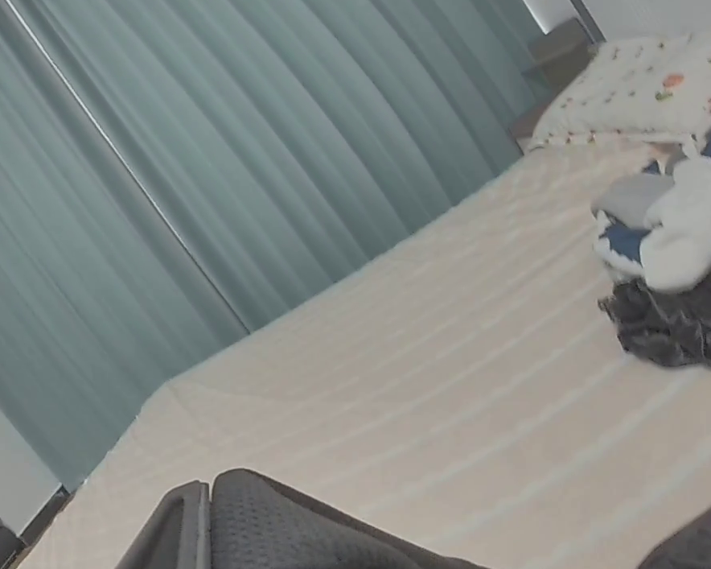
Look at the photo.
depth at the surface at column 294, row 50 - 1.47 metres.
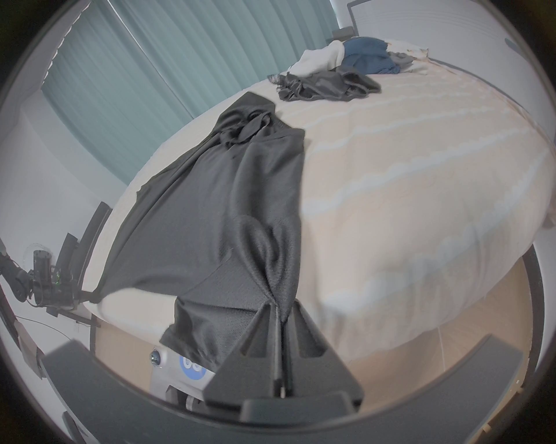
depth at the surface at column 296, row 259 - 0.10 metres.
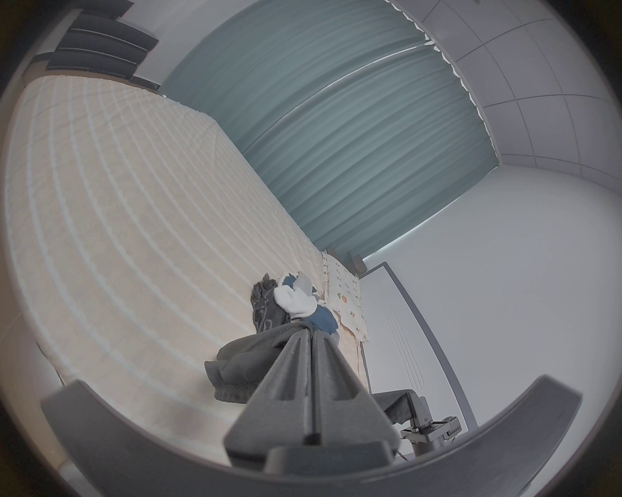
depth at the surface at column 337, row 211 - 1.71 metres.
